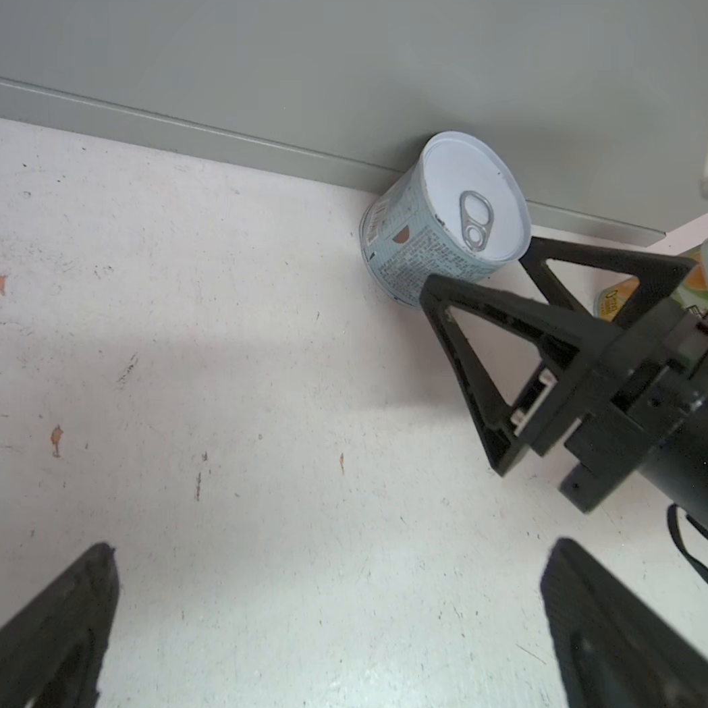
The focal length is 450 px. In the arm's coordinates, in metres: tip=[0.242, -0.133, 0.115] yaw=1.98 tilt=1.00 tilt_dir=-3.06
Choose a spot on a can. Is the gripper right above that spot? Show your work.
Can: at (447, 223)
Where the gripper would land: (201, 565)
Gap right in the image ≈ 0.090 m
Gap up in the image ≈ 0.140 m
Image right, in the arm's axes = (cos(yaw), sin(yaw)) = (cos(1.98), sin(1.98)) = (-0.398, 0.917)
Image up, in the arm's axes = (-sin(yaw), cos(yaw)) = (-0.917, -0.398)
Move = gap right × image right + gap up × image up = 0.090 × (-0.398, 0.917) + 0.140 × (-0.917, -0.398) = (-0.164, 0.027) m
Goal = tip + move = (0.242, -0.133) + (-0.164, 0.027) = (0.078, -0.106) m
Length of the move = √((-0.164)² + 0.027²) = 0.166 m
Lined up (within 0.02 m)? 0.166 ≥ 0.02, so no
